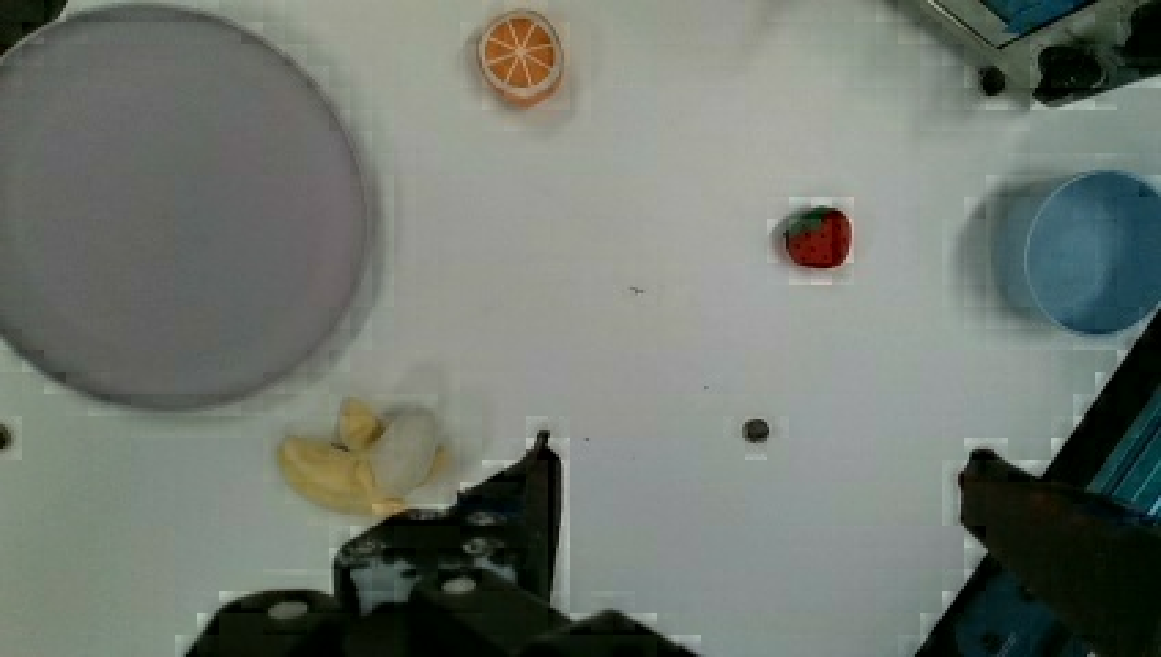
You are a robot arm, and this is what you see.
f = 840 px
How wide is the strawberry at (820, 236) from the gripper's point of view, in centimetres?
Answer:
Roughly 3.8 cm.
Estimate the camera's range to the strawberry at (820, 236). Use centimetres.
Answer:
Roughly 50.8 cm.
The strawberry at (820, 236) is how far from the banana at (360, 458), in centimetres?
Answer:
approx 30.3 cm
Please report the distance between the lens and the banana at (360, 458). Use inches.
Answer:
That's 19.5 in.
